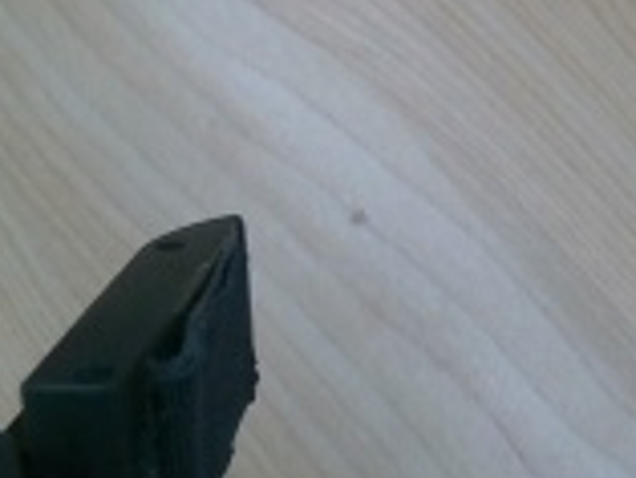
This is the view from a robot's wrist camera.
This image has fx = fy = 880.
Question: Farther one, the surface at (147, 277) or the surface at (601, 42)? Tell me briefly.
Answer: The more distant is the surface at (601, 42).

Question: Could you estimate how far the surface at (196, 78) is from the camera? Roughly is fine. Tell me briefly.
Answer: Looks like 219 millimetres.

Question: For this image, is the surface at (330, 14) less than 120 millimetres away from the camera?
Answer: no

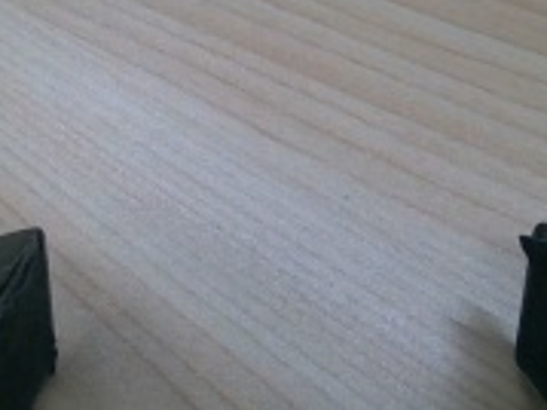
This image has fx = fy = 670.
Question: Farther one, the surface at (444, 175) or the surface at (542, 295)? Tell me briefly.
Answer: The more distant is the surface at (444, 175).

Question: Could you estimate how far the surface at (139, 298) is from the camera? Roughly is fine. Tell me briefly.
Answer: Looks like 111 millimetres.

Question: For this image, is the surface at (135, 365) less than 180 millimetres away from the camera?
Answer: yes

